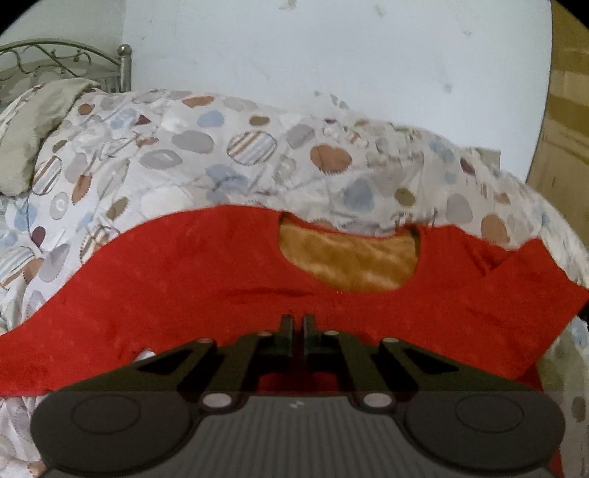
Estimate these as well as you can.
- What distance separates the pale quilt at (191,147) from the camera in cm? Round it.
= 38
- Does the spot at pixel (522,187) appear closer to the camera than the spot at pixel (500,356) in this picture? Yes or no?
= No.
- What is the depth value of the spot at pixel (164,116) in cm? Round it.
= 43
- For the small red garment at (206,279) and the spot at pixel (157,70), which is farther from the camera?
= spot at pixel (157,70)
